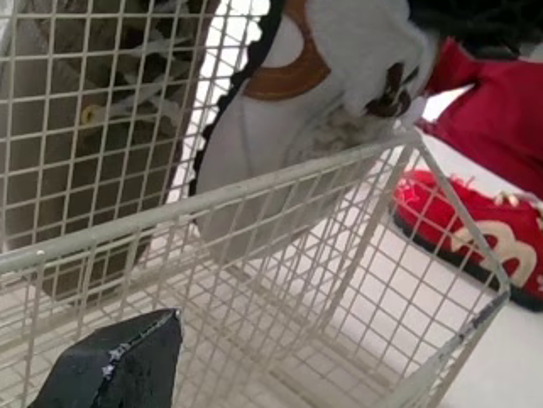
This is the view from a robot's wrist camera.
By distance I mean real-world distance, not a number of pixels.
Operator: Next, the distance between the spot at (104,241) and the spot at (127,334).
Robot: approx. 7 centimetres
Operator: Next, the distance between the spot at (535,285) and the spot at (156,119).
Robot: approx. 34 centimetres
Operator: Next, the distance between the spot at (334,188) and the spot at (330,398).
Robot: approx. 15 centimetres
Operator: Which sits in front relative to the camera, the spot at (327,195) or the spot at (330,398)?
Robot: the spot at (327,195)
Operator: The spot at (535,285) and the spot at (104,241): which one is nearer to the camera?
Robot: the spot at (104,241)
